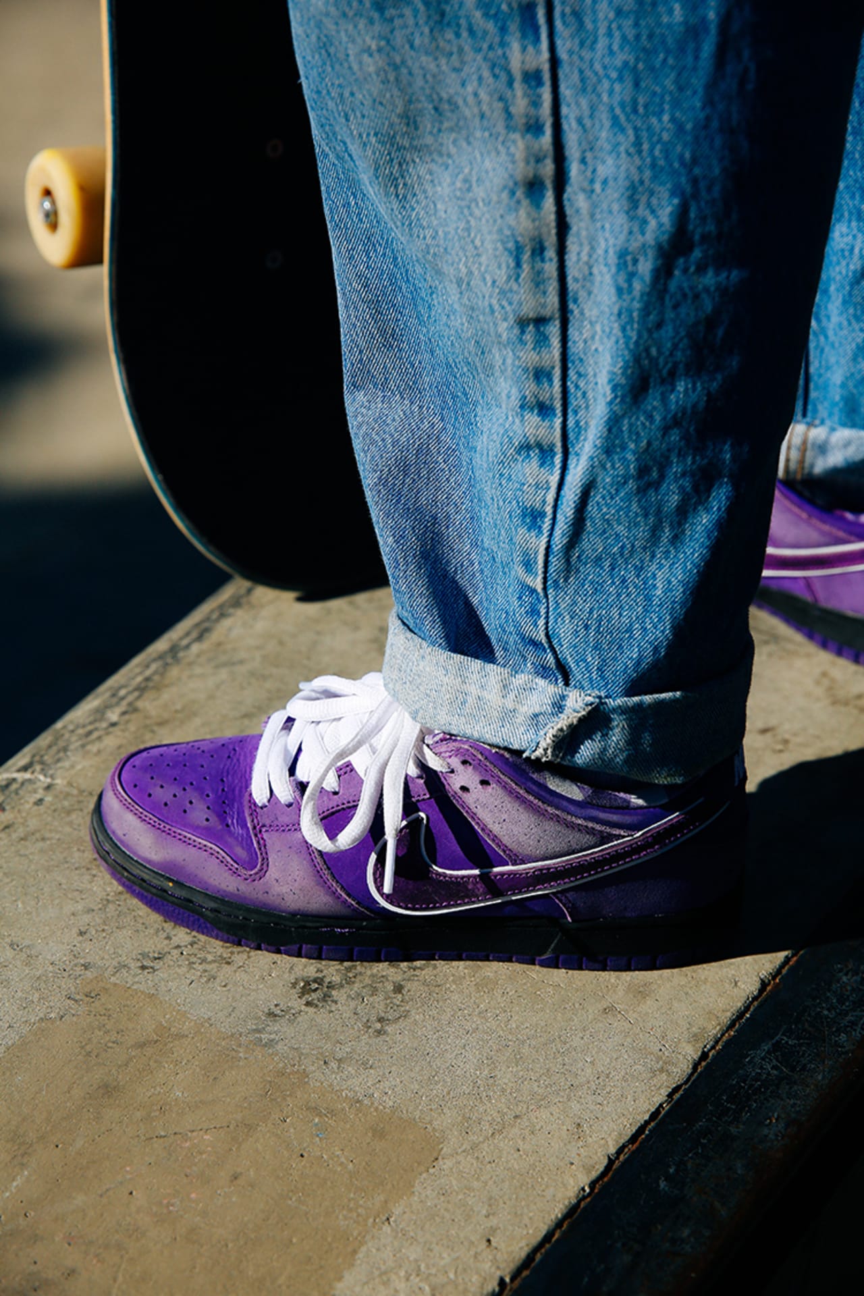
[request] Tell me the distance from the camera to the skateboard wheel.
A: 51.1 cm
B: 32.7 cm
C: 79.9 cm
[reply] C
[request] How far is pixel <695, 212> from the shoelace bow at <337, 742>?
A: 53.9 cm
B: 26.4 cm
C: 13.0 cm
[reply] B
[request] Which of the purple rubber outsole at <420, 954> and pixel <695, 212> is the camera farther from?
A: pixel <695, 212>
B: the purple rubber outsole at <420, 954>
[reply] B
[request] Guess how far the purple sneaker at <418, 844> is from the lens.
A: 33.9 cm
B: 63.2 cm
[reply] B
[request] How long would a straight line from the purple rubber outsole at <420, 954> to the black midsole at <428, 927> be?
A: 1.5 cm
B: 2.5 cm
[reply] A
